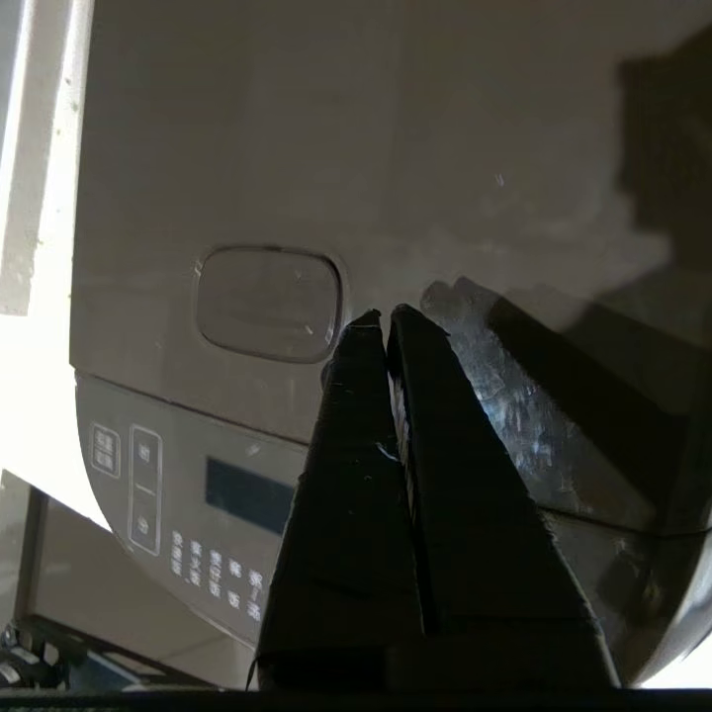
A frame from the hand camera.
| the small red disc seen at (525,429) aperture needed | No small red disc in view. |
